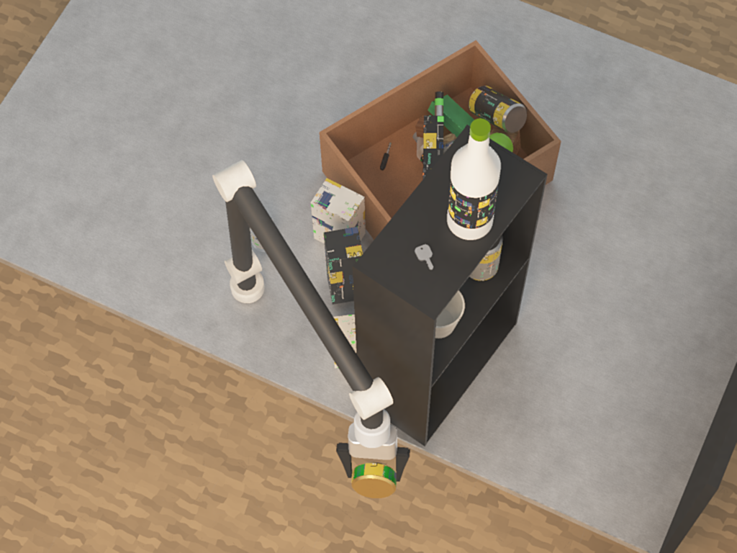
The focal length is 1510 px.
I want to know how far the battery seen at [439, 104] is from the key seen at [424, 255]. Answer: 0.81 meters
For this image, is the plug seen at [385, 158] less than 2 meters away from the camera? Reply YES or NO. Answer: NO
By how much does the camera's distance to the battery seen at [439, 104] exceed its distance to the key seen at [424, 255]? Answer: 0.74 meters
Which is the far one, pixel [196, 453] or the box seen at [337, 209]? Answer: Pixel [196, 453]
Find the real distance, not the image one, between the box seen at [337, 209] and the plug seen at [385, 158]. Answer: 0.27 meters
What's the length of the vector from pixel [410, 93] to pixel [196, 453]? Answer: 1.06 meters
